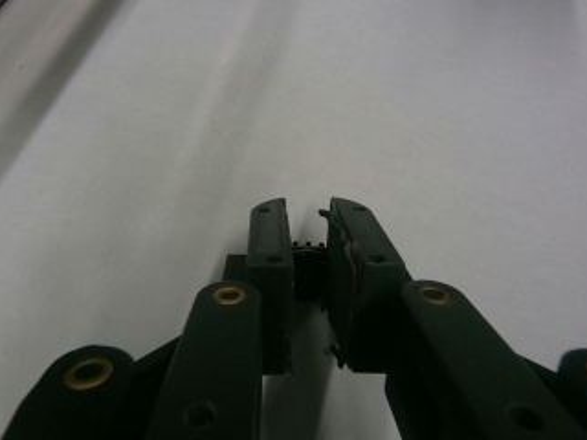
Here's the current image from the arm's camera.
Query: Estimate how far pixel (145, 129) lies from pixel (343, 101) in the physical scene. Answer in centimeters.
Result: 7.0 centimeters
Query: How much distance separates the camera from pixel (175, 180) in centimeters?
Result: I'd say 12.4 centimeters.
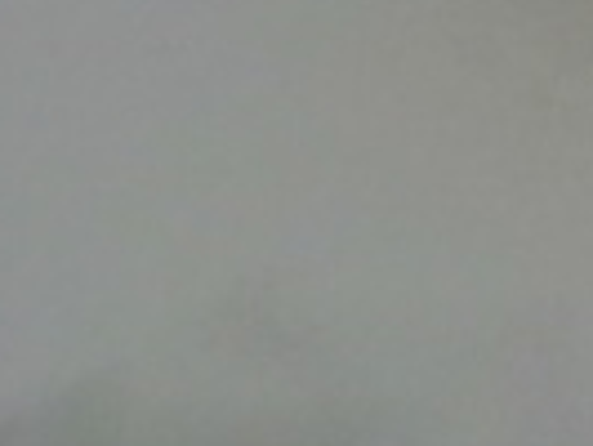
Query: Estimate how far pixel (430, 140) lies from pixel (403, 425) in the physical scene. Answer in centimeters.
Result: 7.8 centimeters
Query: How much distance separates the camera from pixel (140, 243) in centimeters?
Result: I'd say 18.1 centimeters.
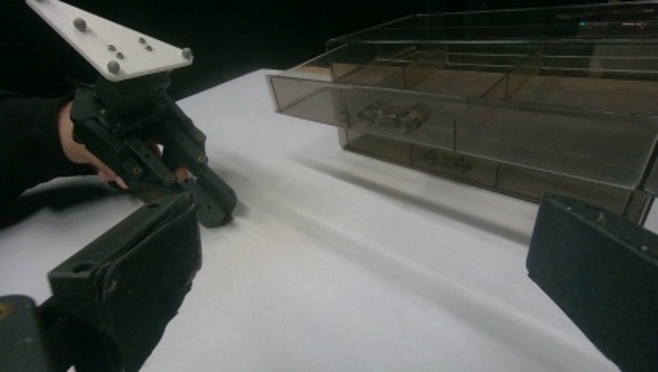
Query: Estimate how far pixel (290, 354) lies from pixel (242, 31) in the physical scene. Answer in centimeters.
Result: 74.3 centimeters
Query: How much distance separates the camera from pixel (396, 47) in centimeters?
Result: I'd say 30.2 centimeters.
